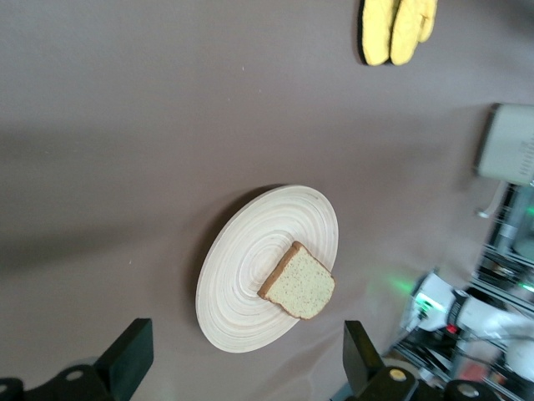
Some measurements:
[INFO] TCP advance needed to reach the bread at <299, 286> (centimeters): 40.7
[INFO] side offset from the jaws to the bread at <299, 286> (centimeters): right 6.2
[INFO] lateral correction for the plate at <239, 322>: left
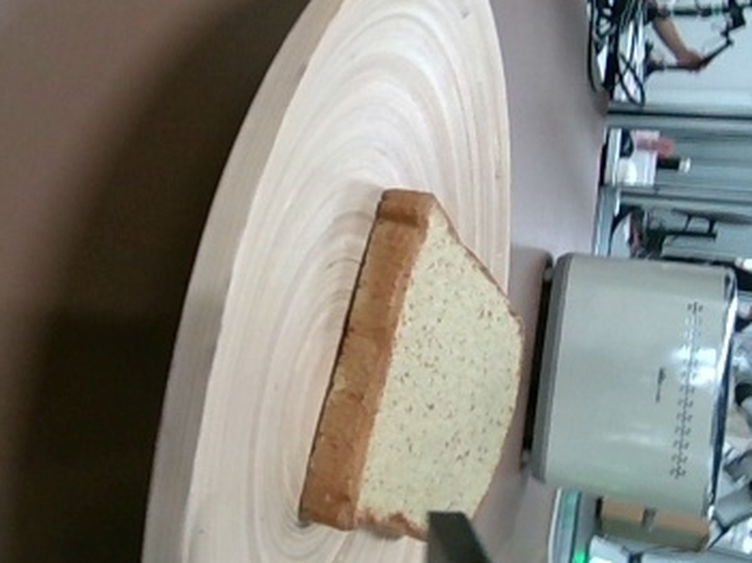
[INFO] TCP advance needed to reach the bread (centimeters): 12.2
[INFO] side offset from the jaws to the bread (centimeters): right 6.6
